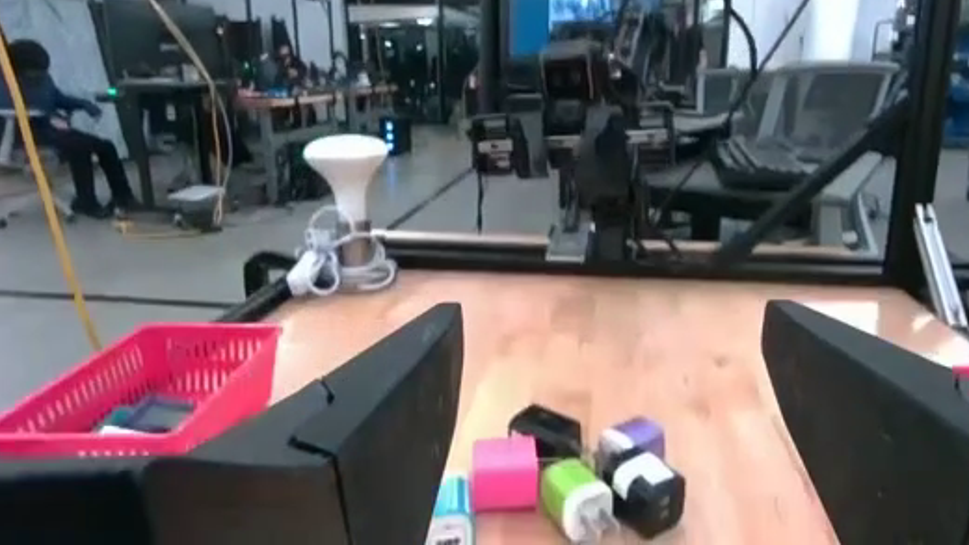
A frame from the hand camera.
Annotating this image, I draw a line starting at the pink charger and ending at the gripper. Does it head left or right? right
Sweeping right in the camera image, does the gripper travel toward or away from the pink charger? away from
